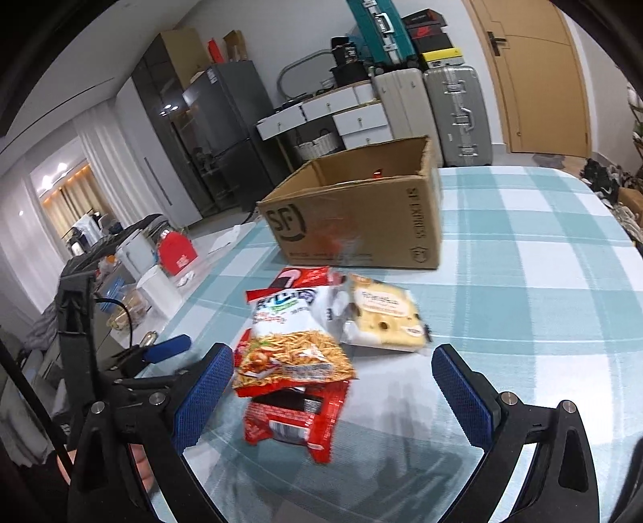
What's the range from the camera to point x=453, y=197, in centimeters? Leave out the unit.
34.2

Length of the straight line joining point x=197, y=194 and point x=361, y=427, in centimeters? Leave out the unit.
326.0

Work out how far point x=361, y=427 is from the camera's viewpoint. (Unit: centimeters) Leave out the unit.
15.2

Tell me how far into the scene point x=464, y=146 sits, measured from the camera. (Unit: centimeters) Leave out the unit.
128.2

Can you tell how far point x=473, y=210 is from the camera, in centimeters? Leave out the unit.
29.9

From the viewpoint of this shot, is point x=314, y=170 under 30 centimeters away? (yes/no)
no

